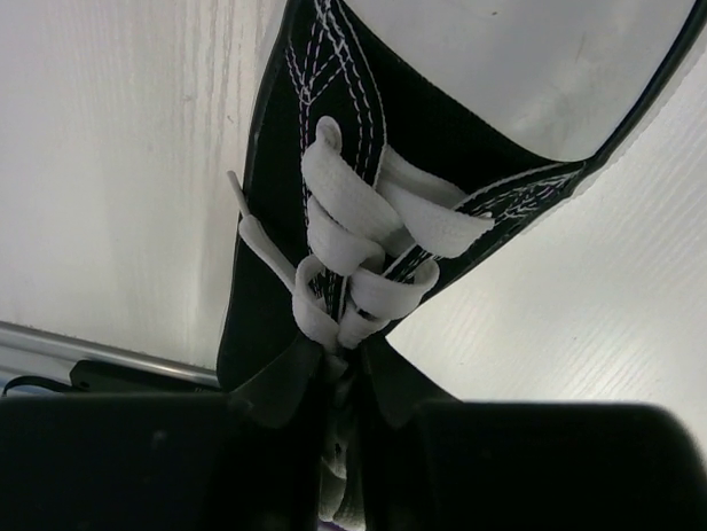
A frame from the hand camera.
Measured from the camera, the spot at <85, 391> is 0.308 m away.
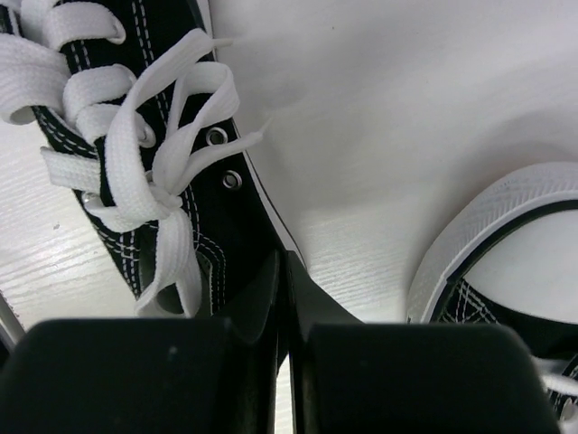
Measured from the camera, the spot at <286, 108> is 0.158 m away.
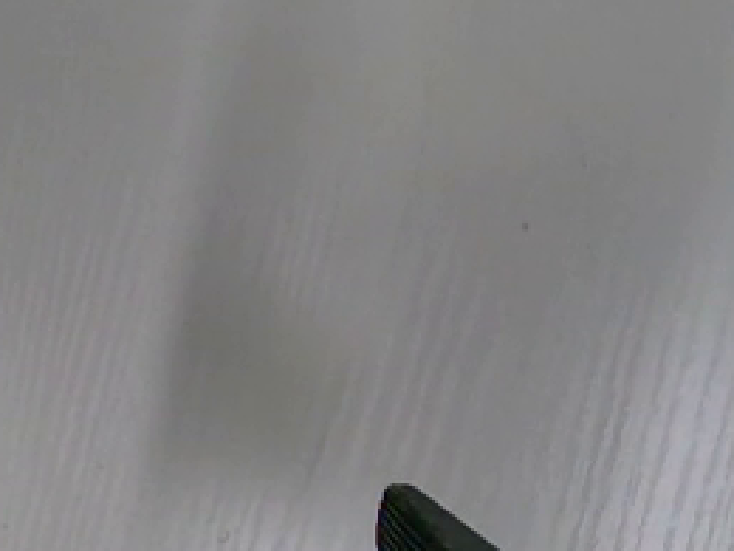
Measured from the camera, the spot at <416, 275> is 0.263 m away.
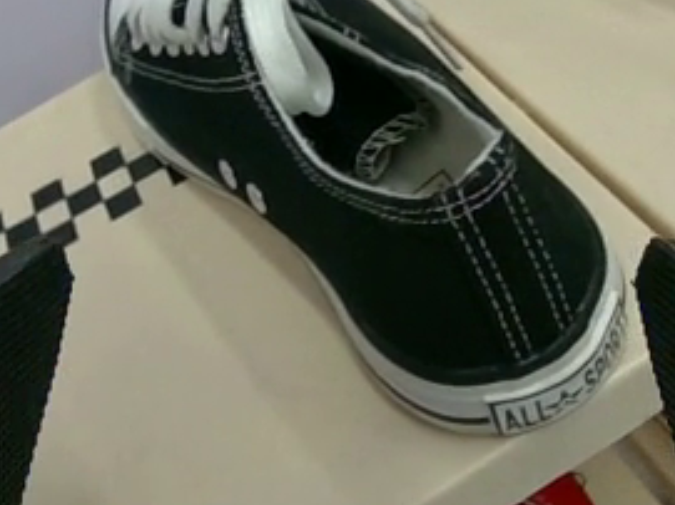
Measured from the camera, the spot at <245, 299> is 0.293 m away.
